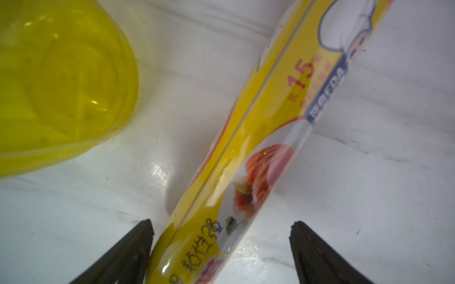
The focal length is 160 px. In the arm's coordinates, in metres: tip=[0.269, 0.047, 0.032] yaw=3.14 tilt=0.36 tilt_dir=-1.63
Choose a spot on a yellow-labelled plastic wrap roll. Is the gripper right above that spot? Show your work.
Yellow-labelled plastic wrap roll: at (68, 68)
Spot straight below the gripper: (223, 212)
Gap right in the image: about -0.095 m
Gap up in the image: about 0.091 m
Image right, in the arm's axes = (cos(yaw), sin(yaw)) = (cos(3.14), sin(3.14)) = (-1.000, 0.002)
Image up, in the arm's axes = (-sin(yaw), cos(yaw)) = (-0.002, -1.000)
Move = gap right * image right + gap up * image up = -0.095 * (-1.000, 0.002) + 0.091 * (-0.002, -1.000) = (0.095, -0.091) m
New position = tip + move = (0.269, 0.047) + (0.095, -0.091) = (0.364, -0.044) m
Distance to move = sqrt(0.095^2 + (-0.091)^2) = 0.132 m
Lined up (within 0.02 m)? 0.132 >= 0.02, so no
